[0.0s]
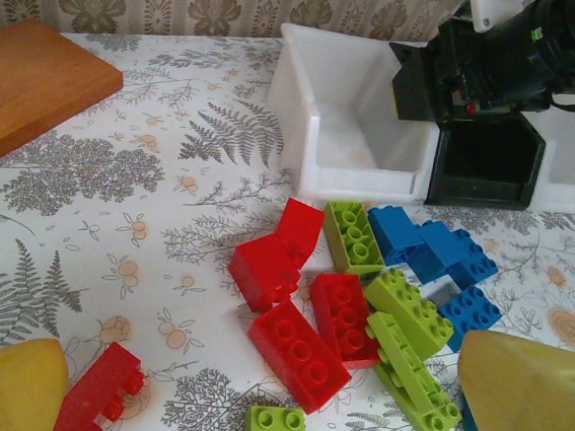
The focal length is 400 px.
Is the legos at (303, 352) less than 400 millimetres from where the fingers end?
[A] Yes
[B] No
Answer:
[A] Yes
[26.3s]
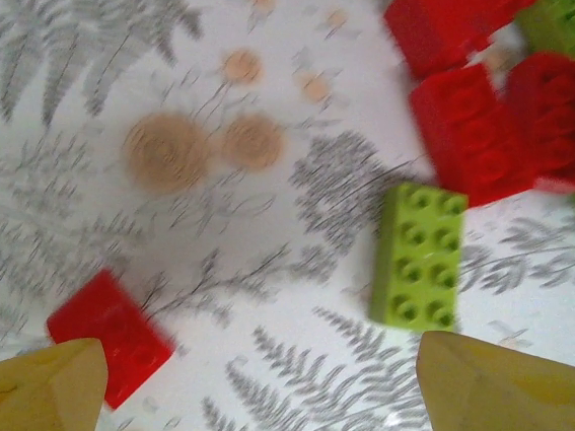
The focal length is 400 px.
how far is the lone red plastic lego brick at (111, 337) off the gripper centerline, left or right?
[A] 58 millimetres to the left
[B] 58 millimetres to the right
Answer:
[A] 58 millimetres to the left
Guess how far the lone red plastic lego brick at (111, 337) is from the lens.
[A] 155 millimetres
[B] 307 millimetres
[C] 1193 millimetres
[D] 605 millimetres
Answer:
[A] 155 millimetres
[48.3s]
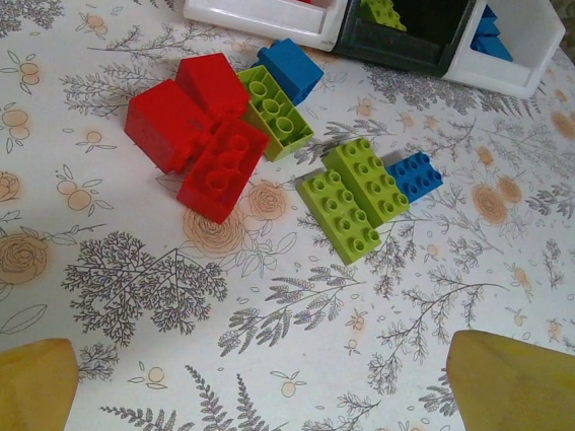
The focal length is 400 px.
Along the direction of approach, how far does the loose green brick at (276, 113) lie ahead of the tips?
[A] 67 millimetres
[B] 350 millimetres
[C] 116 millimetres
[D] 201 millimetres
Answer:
[D] 201 millimetres
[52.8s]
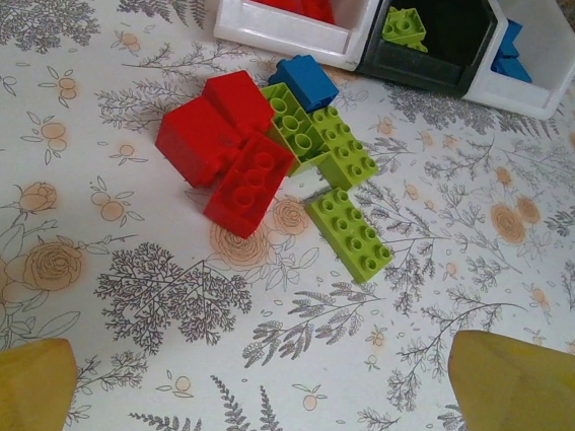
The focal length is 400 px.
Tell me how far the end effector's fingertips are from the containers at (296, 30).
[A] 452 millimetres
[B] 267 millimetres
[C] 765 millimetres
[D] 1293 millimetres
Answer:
[B] 267 millimetres
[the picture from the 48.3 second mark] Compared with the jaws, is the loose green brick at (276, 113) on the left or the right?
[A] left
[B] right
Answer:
[B] right
